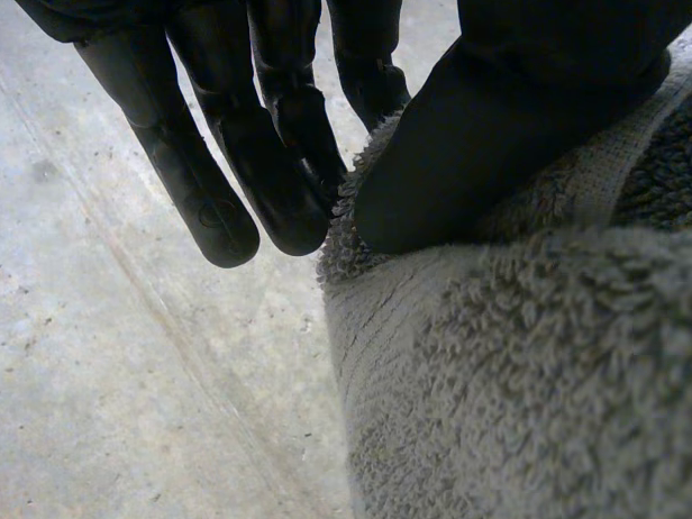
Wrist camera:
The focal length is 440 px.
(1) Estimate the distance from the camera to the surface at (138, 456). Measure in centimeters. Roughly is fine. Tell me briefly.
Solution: About 60 cm.
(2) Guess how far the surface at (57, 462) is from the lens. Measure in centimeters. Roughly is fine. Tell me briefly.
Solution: I'd estimate 58 cm.
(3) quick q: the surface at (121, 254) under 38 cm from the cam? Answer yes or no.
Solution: No.
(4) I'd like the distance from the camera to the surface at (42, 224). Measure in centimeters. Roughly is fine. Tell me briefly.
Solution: Depth: 71 cm.
